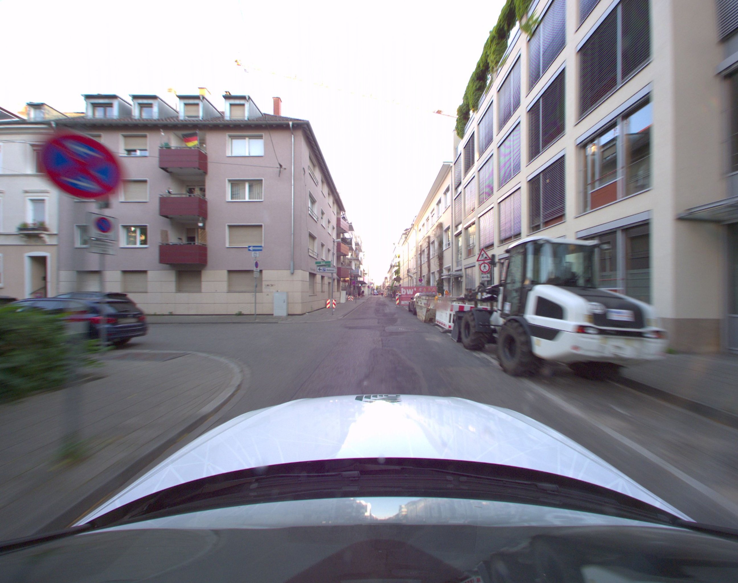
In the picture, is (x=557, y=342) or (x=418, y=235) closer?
(x=557, y=342)

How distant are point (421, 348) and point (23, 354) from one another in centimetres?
696

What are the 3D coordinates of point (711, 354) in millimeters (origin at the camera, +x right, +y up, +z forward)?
(7474, -1407, 6124)

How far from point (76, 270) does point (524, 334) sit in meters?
24.2

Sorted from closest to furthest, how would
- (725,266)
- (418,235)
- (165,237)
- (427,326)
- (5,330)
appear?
1. (5,330)
2. (725,266)
3. (427,326)
4. (165,237)
5. (418,235)

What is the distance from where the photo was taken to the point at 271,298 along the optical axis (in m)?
16.8

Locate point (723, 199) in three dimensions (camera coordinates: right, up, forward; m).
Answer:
(7.24, 1.84, 5.73)

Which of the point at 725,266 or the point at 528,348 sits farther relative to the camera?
the point at 725,266

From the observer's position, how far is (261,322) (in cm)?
1424

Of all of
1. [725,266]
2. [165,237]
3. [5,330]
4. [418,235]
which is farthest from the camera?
[418,235]

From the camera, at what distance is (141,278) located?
55.9ft

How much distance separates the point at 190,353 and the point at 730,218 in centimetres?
1308

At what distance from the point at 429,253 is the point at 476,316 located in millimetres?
30888

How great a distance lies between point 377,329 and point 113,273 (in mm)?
17418

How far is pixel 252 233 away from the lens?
17098 millimetres

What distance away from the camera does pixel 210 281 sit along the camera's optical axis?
16875mm

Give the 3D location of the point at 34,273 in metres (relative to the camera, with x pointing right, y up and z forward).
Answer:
(-21.25, 1.00, 17.30)

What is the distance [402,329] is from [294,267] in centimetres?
923

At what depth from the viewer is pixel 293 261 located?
16.7 m

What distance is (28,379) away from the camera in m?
3.80

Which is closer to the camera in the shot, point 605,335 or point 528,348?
point 605,335

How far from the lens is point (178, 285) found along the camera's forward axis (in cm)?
1720

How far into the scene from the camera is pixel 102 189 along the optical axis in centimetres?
266
